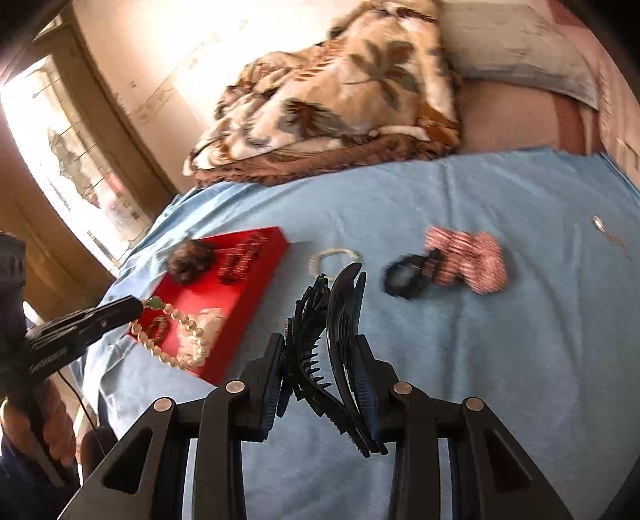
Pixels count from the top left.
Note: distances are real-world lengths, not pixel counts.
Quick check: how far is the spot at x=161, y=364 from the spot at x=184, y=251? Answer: Around 7.4 in, point to point.
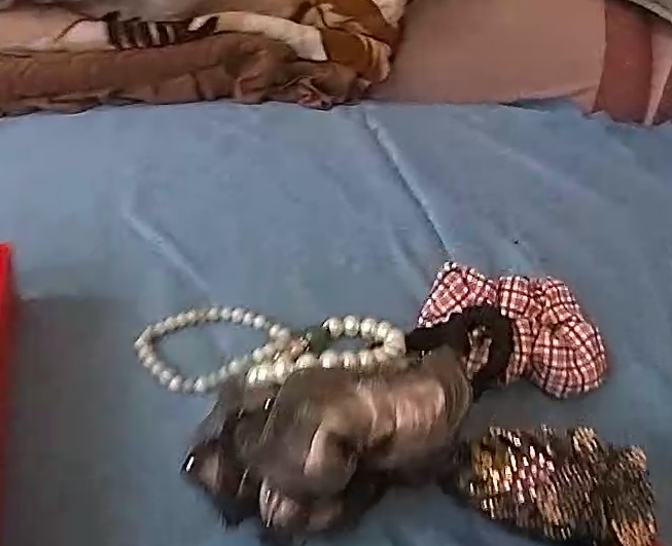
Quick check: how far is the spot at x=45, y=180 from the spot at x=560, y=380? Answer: Around 12.5 in, point to point.
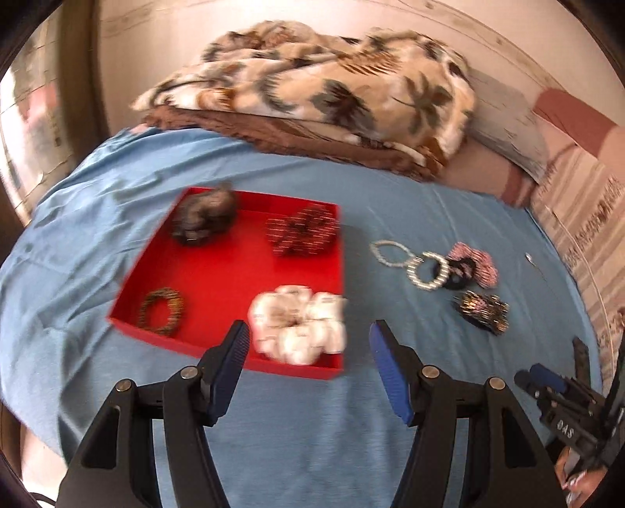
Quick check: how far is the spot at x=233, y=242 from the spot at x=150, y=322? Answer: Around 5.9 in, point to point.
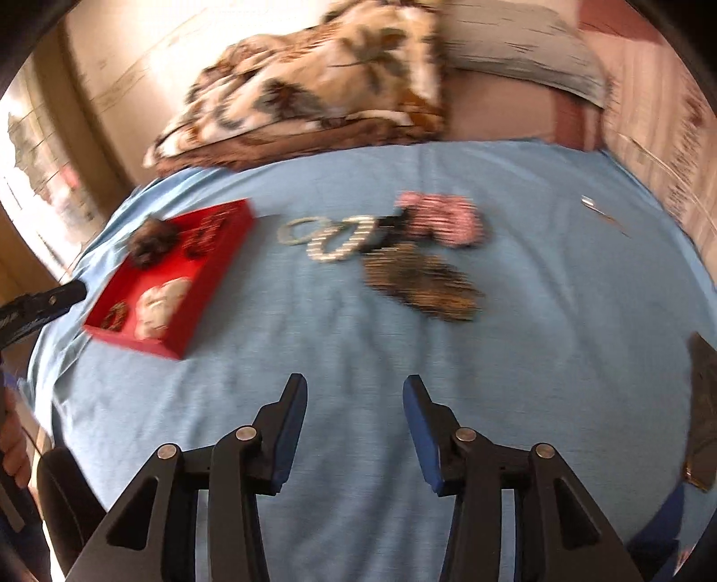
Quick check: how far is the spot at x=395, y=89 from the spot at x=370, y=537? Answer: Around 24.0 in, point to point.
